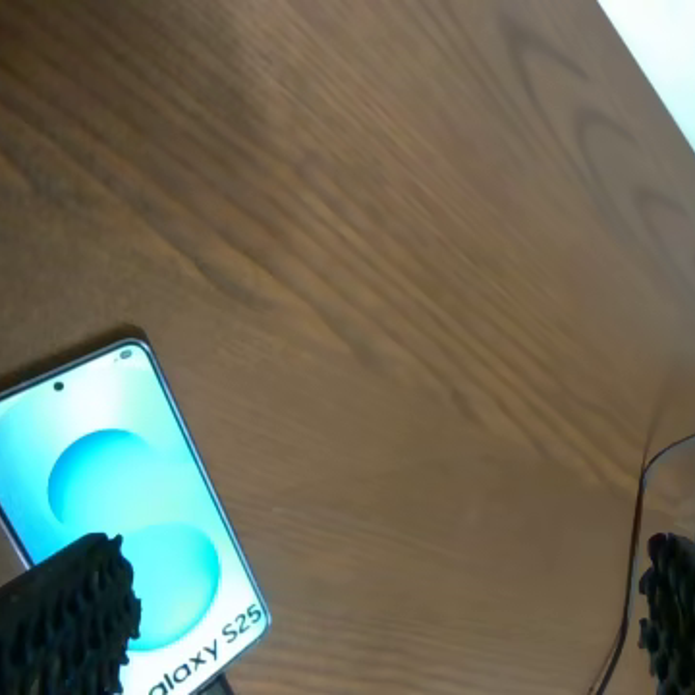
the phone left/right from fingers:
left: 11.7 cm
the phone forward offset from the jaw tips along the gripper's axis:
11.6 cm
